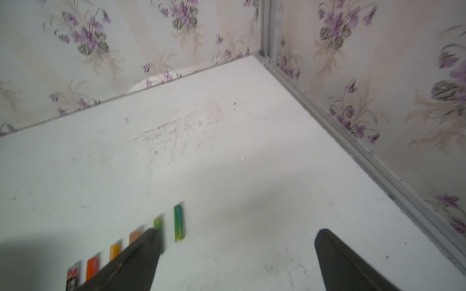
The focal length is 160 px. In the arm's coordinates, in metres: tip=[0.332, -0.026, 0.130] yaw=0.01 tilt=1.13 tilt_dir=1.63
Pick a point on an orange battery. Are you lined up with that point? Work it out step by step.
Orange battery: at (93, 262)
Where the gripper would land if lowered vertically: (245, 260)
Offset right in the image ~ -0.190 m
Offset up in the image ~ -0.002 m
Image right, in the arm's axes = (cos(yaw), sin(yaw)) = (cos(0.01), sin(0.01)) = (1.000, 0.010)
Image up, in the arm's axes = (-sin(yaw), cos(yaw)) = (-0.010, 1.000)
Move = offset right * image right + offset up * image up = -0.190 * (1.000, 0.010) + (-0.002) * (-0.010, 1.000) = (-0.190, -0.004) m
Target = tip + move = (0.332, -0.026) + (-0.190, -0.004) = (0.142, -0.030) m
Length of the move = sqrt((-0.190)**2 + (-0.004)**2) = 0.190 m
Lined up (within 0.02 m)? 0.190 >= 0.02, so no
